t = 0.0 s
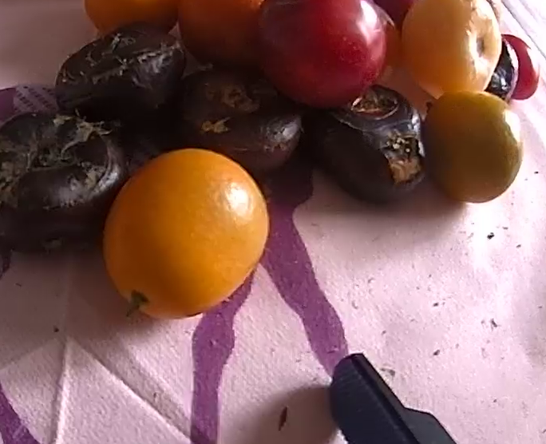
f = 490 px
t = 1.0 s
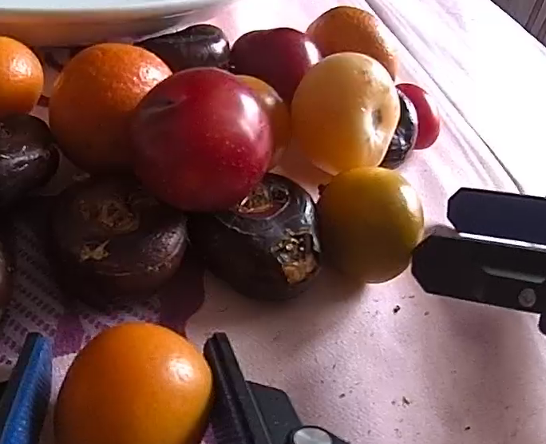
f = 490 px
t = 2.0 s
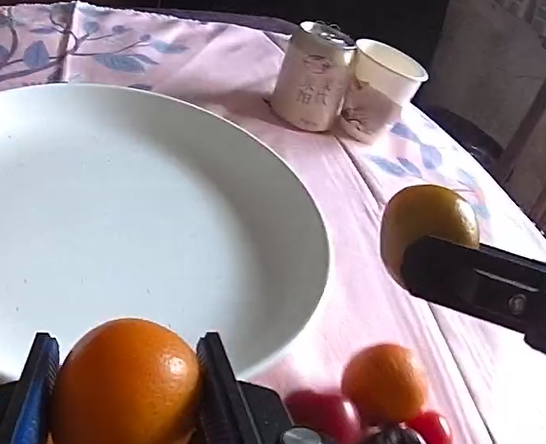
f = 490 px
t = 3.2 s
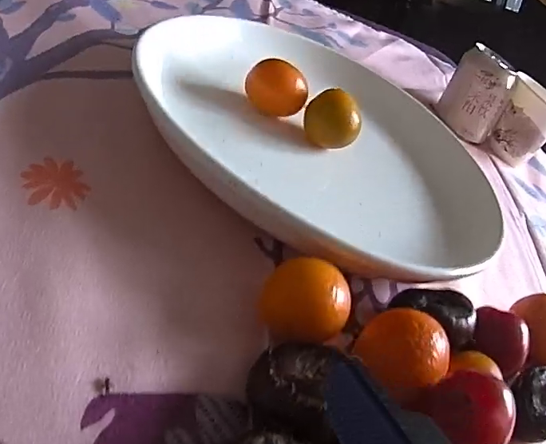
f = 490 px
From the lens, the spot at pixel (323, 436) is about 15.1 cm away.
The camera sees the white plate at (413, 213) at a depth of 31.1 cm.
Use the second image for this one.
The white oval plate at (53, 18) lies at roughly 15.2 cm from the camera.
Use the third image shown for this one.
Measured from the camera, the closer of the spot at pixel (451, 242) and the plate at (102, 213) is the spot at pixel (451, 242).
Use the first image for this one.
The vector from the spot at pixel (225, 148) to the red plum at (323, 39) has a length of 4.0 cm.
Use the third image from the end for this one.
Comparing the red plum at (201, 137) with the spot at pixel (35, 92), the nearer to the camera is the red plum at (201, 137).
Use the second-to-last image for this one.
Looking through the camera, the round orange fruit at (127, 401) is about 9.1 cm away.
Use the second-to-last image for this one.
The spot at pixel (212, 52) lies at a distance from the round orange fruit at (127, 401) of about 49.1 cm.
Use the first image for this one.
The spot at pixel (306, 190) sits 15.2 cm from the camera.
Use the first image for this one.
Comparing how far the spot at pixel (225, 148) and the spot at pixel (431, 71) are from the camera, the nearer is the spot at pixel (225, 148).
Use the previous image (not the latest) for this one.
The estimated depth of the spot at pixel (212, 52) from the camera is 52.6 cm.
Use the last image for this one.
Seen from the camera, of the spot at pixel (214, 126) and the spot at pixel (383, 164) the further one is the spot at pixel (383, 164).
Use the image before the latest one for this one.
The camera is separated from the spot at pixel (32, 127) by 30.5 cm.
